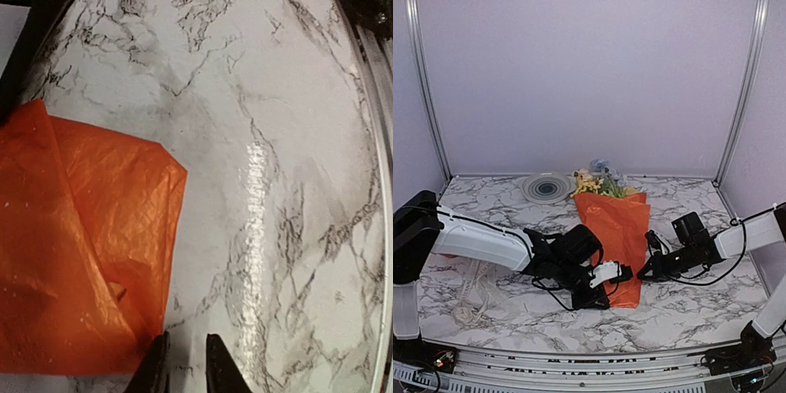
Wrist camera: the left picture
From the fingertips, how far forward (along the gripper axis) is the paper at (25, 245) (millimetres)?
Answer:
Close to 13 millimetres.
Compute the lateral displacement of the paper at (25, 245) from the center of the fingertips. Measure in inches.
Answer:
Roughly 2.4 inches left for the paper at (25, 245).
